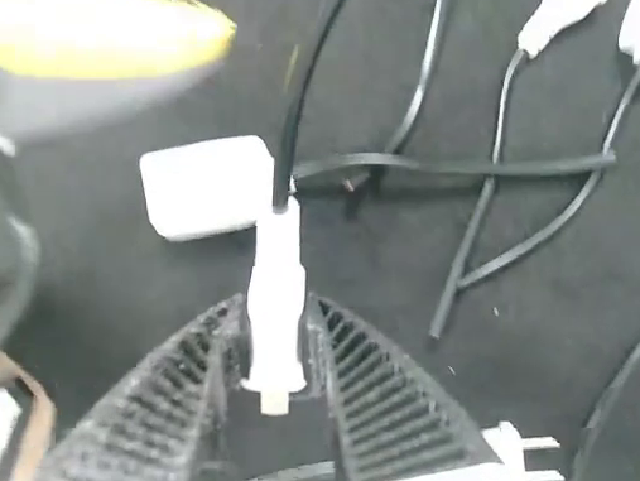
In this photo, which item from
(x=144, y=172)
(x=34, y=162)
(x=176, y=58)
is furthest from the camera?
(x=34, y=162)

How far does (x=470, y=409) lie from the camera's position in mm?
232

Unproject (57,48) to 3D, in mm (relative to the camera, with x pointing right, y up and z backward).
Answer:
(-56, 41, -122)

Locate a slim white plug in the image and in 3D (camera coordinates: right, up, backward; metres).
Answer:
[278,283], at (-0.009, -0.010, -0.130)

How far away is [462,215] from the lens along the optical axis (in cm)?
24.1

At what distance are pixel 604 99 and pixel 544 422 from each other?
138 mm

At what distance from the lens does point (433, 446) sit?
0.087 meters

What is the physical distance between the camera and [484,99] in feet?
0.811

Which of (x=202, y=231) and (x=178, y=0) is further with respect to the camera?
(x=178, y=0)

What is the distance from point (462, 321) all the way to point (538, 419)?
4.8cm

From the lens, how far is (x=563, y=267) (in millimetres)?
239

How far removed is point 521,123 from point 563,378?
107mm

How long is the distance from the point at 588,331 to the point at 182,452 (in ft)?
0.652

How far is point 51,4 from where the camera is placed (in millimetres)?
122

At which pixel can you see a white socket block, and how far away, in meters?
(207,184), 0.219 meters

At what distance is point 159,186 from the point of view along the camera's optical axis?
217 mm

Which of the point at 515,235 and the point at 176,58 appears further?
the point at 515,235

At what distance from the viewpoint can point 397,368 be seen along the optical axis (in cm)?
10.5

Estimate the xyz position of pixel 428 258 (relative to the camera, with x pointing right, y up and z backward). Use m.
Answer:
(0.045, -0.007, -0.239)
